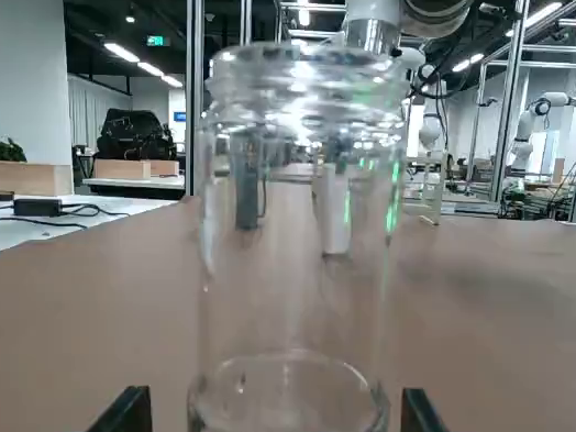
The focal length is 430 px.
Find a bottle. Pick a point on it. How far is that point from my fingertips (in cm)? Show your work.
Where the fingertips would meet: pixel (279, 392), depth ≈ 15.6 cm
Bottle: pixel (289, 405), depth ≈ 11.1 cm
Ahead = object depth - fingertip depth = 11.1 - 15.6 = -4.5 cm
Right of the fingertips ≈ 0.5 cm
Down from the fingertips ≈ -1.1 cm
Total distance = √(ahead² + right² + down²) = √((-4.5)² + 0.5² + (-1.1)²) = 4.7 cm
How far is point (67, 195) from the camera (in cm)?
134.4
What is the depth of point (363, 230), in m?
0.107
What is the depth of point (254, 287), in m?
0.106
